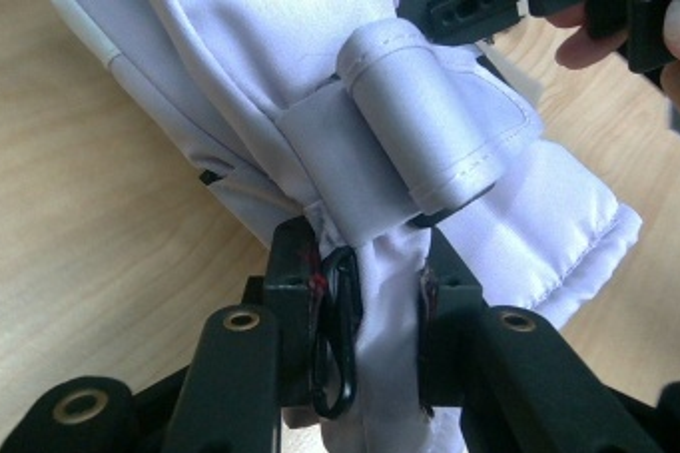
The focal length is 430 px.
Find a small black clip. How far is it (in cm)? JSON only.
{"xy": [338, 314], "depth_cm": 8.6}
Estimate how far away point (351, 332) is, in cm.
8.6
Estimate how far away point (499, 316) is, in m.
0.074
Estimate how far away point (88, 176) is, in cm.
17.9
